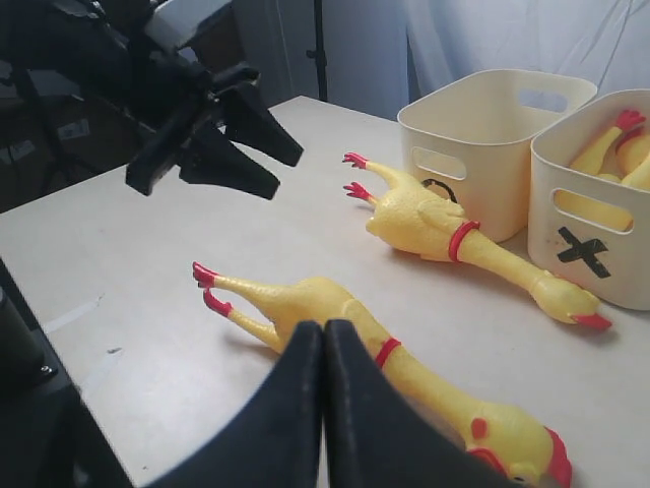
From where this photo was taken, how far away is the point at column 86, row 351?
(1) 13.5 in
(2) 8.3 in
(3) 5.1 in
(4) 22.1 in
(4)
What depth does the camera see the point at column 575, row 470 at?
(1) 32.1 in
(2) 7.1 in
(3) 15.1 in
(3)
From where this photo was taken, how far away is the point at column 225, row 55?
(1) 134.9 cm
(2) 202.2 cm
(2)
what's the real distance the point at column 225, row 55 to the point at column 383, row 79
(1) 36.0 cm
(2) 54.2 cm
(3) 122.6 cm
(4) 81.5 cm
(4)
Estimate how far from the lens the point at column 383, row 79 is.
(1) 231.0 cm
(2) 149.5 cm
(2)
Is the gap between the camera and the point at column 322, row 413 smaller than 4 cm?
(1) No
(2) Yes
(1)
